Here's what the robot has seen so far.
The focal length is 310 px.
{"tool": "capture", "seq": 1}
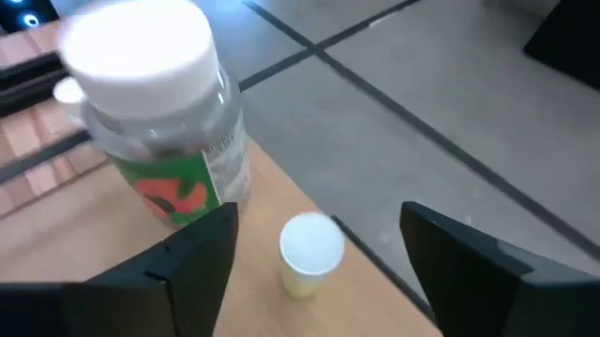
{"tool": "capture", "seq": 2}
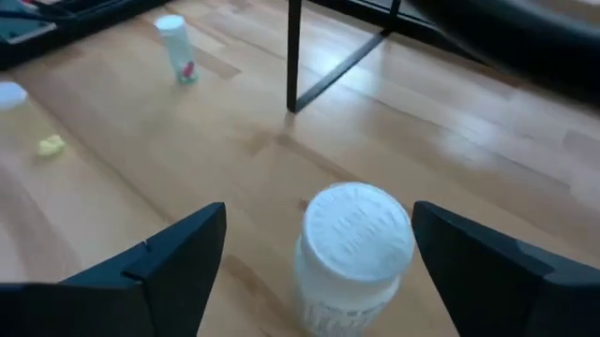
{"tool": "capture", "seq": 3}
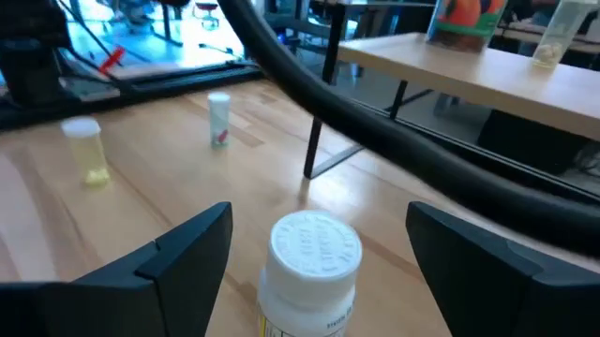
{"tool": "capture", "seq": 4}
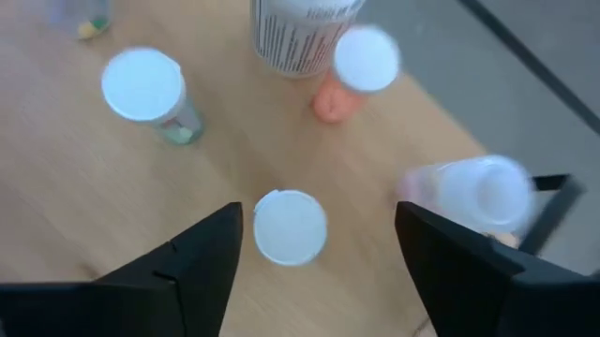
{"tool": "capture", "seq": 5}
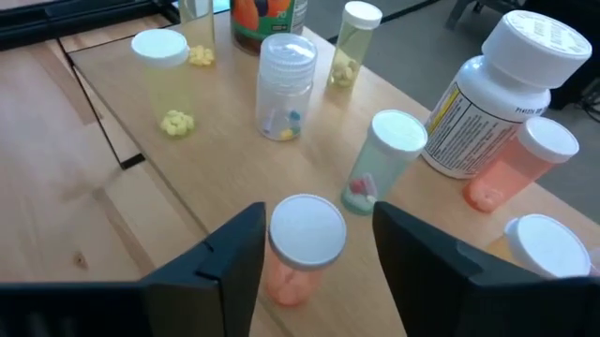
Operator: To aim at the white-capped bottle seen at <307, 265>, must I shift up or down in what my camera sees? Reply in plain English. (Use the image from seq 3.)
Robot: Shift down, then it points at the white-capped bottle seen at <307, 265>.
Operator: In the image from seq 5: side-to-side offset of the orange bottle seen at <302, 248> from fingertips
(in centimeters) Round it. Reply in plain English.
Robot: 1 centimetre left, approximately.
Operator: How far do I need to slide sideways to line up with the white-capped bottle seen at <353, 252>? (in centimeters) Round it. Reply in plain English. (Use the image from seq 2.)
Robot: 1 centimetre right.
